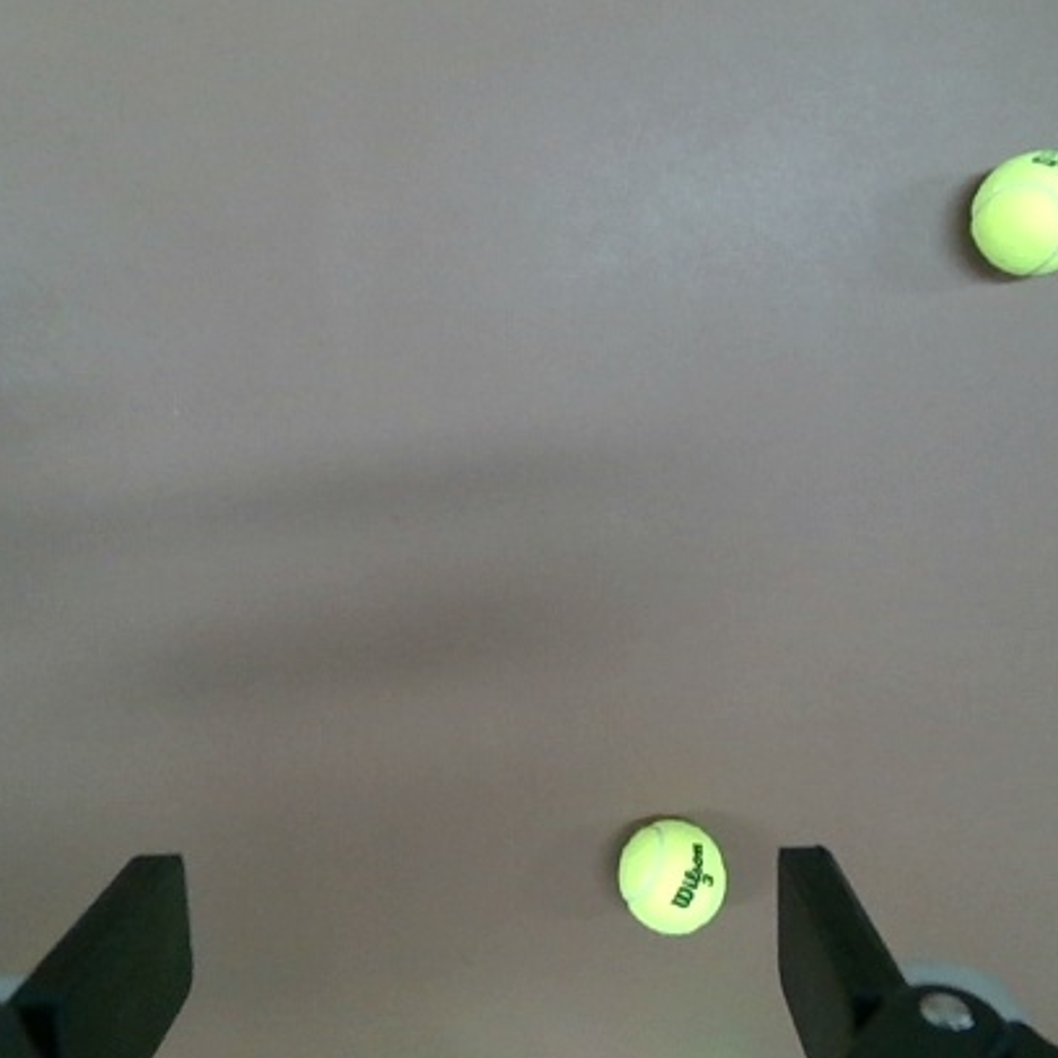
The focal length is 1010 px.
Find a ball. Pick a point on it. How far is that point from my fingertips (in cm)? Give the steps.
Where the fingertips would meet: at (484, 864), depth ≈ 16.4 cm
Ball: at (672, 875), depth ≈ 61.9 cm
Ahead = object depth − fingertip depth = 61.9 − 16.4 = 45.5 cm
Right of the fingertips ≈ 8.6 cm
Down from the fingertips ≈ 17.3 cm
Straight-line distance = √(ahead² + right² + down²) = √(45.5² + 8.6² + 17.3²) = 49.4 cm
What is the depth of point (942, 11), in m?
0.569
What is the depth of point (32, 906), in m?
0.703
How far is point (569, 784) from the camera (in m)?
0.670
